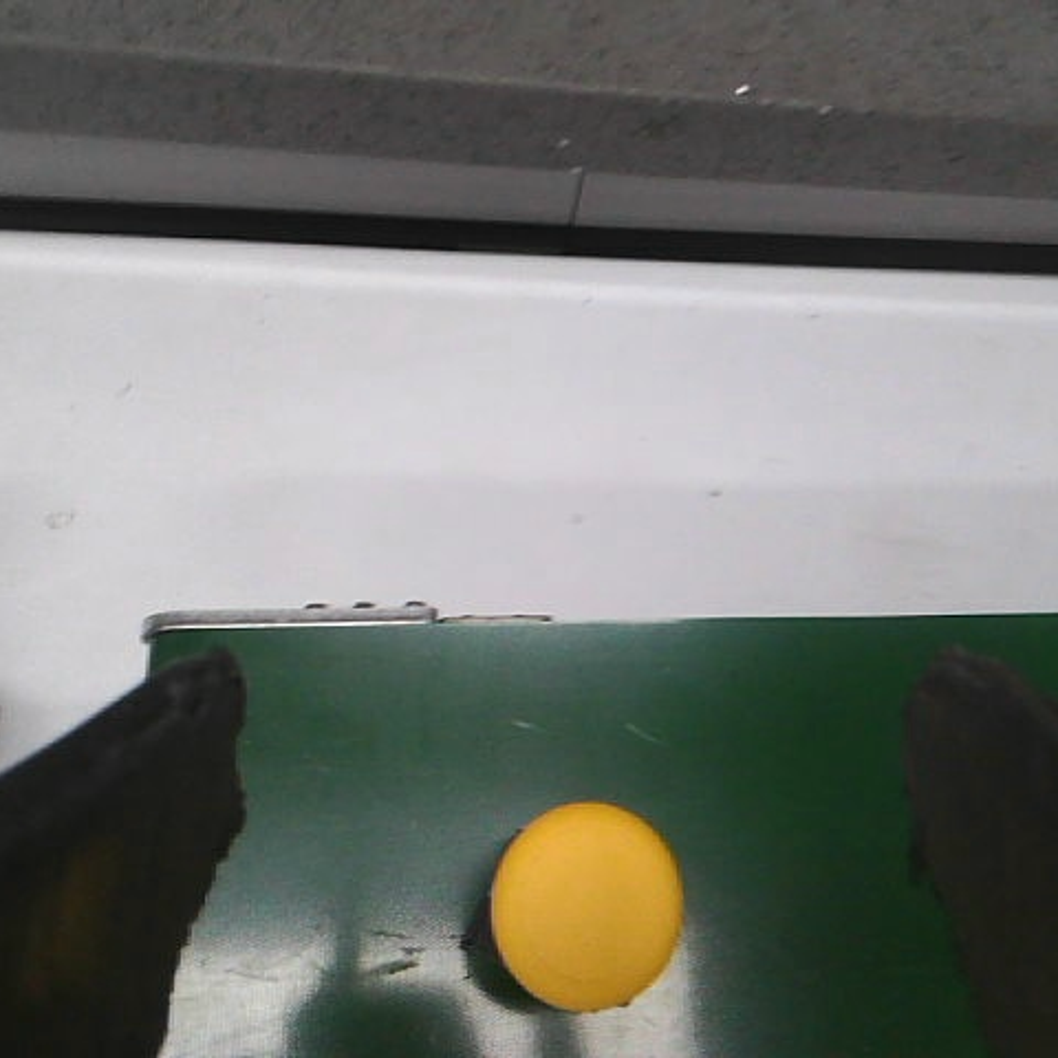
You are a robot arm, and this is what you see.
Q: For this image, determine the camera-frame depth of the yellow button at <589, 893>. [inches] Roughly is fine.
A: 9 inches.
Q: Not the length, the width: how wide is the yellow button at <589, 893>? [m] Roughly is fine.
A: 0.04 metres.
